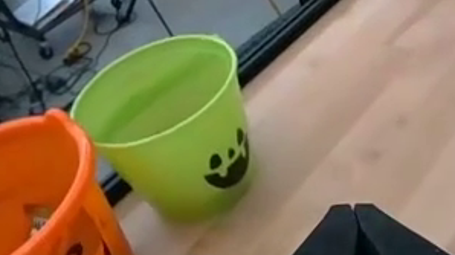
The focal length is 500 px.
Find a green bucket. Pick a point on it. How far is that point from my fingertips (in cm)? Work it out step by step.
Where the fingertips would meet: at (348, 231), depth ≈ 11.0 cm
Green bucket: at (158, 109), depth ≈ 48.8 cm
Ahead = object depth − fingertip depth = 48.8 − 11.0 = 37.8 cm
Right of the fingertips ≈ -15.3 cm
Down from the fingertips ≈ -5.4 cm
Distance = √(ahead² + right² + down²) = √(37.8² + (-15.3)² + (-5.4)²) = 41.1 cm
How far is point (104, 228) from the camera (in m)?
0.358
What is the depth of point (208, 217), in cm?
45.0
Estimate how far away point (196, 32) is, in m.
2.610
